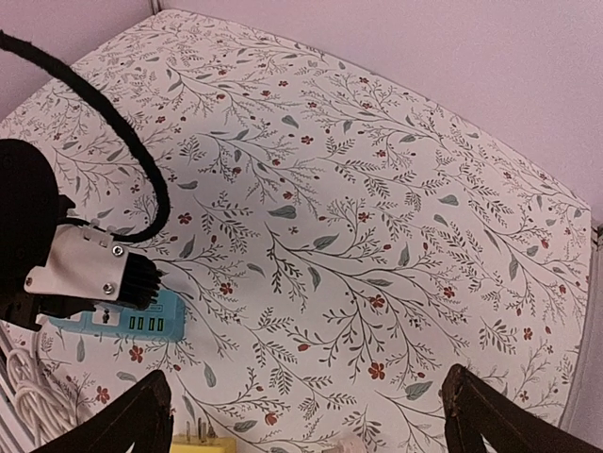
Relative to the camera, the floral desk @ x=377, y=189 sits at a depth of 411 mm.
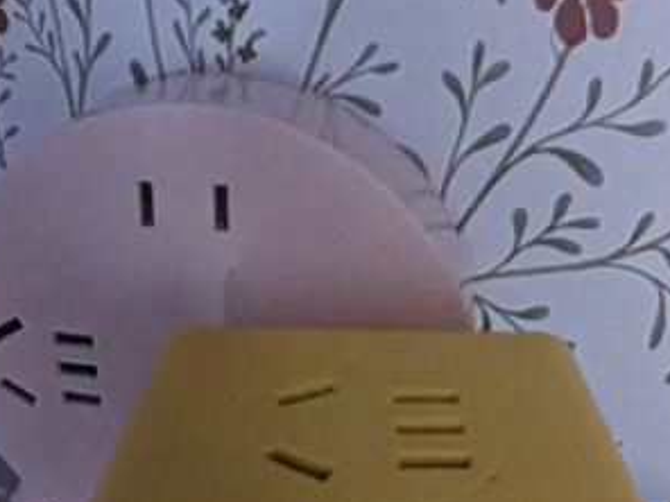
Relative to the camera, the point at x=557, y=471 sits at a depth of 75 mm.
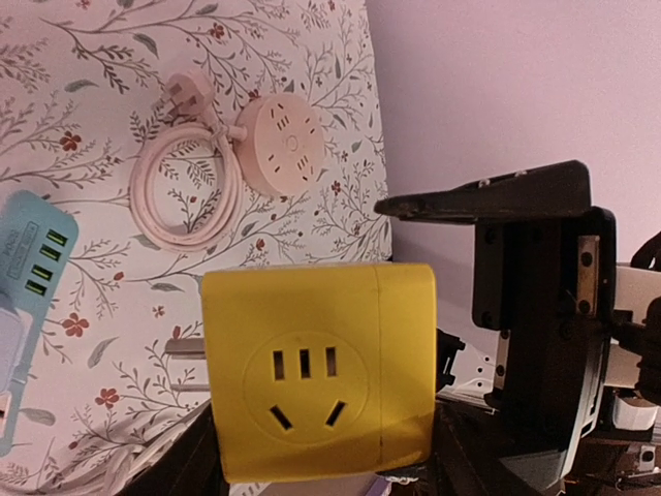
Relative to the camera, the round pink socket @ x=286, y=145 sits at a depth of 316 mm.
